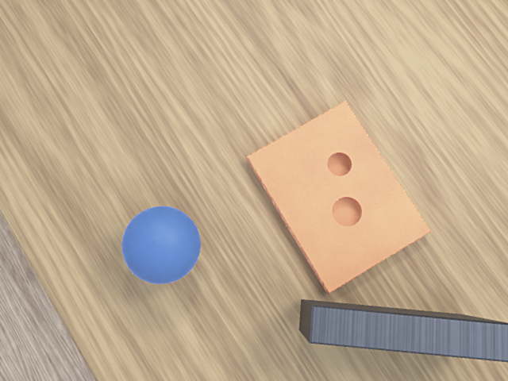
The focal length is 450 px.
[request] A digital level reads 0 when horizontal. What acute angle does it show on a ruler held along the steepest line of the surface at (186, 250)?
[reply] 51°
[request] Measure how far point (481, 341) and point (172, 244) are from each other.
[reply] 14.3 centimetres
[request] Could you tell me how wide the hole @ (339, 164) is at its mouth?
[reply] 1.4 centimetres
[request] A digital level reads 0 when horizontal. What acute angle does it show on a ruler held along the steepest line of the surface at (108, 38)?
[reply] 0°
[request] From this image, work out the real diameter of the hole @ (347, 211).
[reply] 1.6 centimetres
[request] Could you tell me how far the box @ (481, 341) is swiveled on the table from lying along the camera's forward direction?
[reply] 84°
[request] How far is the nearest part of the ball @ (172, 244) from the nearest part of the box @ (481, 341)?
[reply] 5.8 centimetres
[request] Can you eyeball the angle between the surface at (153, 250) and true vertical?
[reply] 80°
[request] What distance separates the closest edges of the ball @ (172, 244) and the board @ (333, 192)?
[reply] 4.4 centimetres
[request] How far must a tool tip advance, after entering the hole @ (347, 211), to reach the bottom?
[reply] 0.6 centimetres
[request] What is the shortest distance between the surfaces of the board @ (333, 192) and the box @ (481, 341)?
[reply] 0.4 centimetres
